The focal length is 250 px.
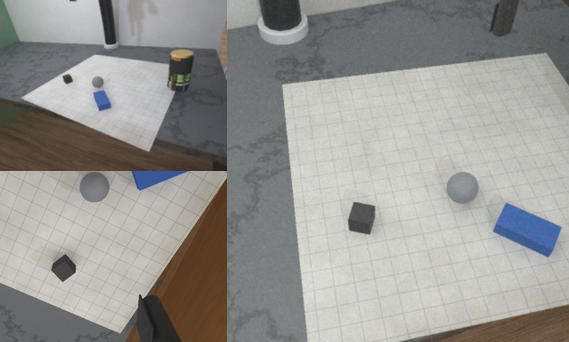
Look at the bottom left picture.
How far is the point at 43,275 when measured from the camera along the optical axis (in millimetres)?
425

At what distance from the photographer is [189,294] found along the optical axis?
999mm

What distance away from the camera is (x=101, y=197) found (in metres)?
0.349

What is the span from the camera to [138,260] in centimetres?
43.3

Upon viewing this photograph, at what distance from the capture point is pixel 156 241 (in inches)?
16.67

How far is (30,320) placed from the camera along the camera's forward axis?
46.1 centimetres

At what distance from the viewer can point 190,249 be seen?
43.01 inches

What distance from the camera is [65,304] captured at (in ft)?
1.483
